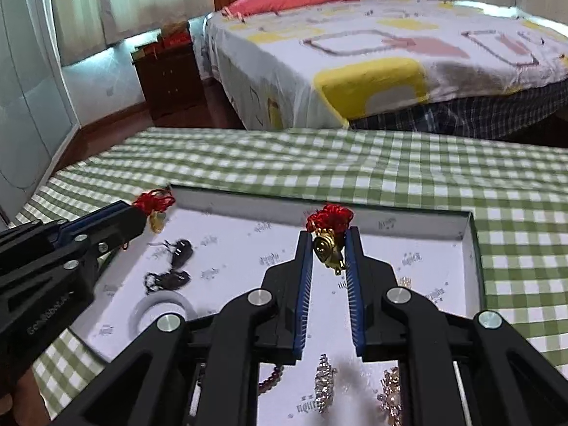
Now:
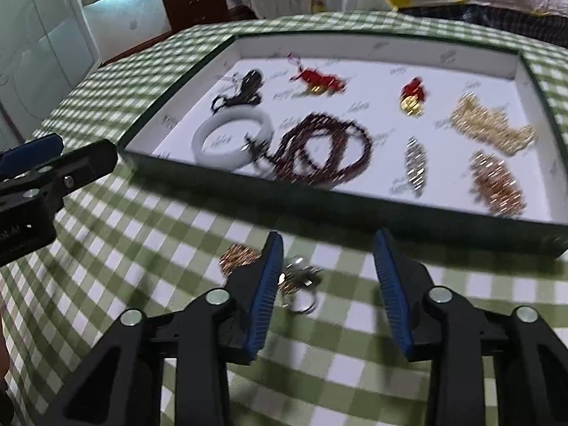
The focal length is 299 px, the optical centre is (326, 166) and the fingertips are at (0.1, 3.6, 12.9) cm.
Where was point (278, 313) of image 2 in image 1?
out of view
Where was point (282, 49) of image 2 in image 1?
[214, 205]
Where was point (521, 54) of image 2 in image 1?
[472, 215]
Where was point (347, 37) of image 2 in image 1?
[276, 201]
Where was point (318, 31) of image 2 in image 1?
[245, 193]
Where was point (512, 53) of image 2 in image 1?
[462, 215]
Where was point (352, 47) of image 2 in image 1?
[283, 211]
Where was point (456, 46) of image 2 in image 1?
[396, 213]
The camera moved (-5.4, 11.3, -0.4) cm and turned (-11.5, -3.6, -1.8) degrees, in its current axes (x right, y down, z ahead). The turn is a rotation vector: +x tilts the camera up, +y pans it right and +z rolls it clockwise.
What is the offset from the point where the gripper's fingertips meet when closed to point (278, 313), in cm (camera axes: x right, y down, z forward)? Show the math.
In image 1: out of view, so can't triangulate
Depth by eye: about 14.0 cm
Right of the camera: about -2.5 cm
Down from the camera: about 7.6 cm
From the fingertips = (right, down, depth) - fingertips = (-2.5, 7.6, 14.0) - (0.1, 3.6, 12.9) = (-2.6, 4.0, 1.1) cm
Between the fingers? no
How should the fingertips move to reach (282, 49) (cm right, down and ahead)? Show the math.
In image 1: (214, 205)
Lens distortion: too large to triangulate
Depth by eye: about 32.8 cm
Right of the camera: about -5.1 cm
Down from the camera: about -13.7 cm
From the fingertips = (right, down, depth) - fingertips = (-5.1, -13.7, 32.8) - (0.1, 3.6, 12.9) = (-5.2, -17.3, 19.9) cm
Between the fingers? no
